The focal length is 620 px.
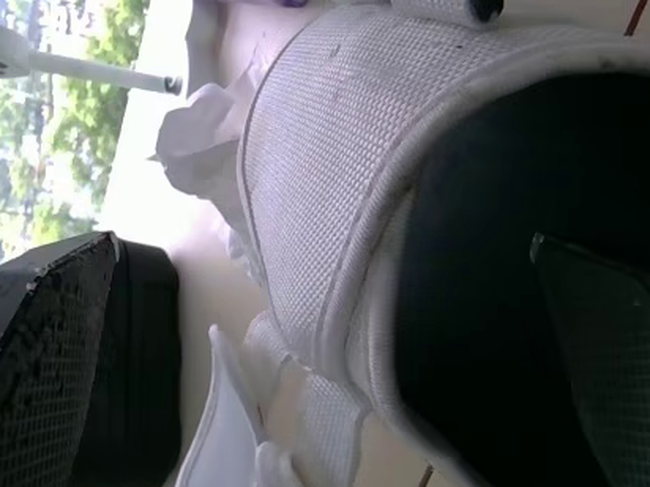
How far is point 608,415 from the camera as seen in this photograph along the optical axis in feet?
0.275

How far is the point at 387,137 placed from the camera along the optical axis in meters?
0.102

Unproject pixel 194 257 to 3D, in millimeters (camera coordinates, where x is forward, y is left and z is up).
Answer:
(432, 92, -10)

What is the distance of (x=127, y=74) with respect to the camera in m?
0.456

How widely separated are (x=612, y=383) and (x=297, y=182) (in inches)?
2.57

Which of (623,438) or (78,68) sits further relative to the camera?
(78,68)

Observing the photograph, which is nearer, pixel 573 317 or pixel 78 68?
pixel 573 317

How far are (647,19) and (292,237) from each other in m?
0.103

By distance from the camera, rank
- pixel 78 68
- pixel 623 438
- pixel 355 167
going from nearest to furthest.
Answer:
1. pixel 623 438
2. pixel 355 167
3. pixel 78 68

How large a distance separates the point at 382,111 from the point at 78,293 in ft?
0.185

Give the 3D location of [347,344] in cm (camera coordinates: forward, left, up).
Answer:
(11.6, -0.4, -1.8)

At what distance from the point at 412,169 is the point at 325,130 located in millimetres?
27

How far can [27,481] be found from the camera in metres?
0.066

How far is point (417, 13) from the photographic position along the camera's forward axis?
0.373ft

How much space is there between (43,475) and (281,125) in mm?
94

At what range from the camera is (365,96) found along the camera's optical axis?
10.9cm

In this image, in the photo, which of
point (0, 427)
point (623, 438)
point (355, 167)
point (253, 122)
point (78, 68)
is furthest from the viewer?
point (78, 68)

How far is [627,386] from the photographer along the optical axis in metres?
0.079

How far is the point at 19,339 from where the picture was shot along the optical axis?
62 millimetres

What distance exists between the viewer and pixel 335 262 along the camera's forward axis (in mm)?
113

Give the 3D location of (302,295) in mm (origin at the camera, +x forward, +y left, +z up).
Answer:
(122, 5, -10)

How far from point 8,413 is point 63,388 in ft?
0.042
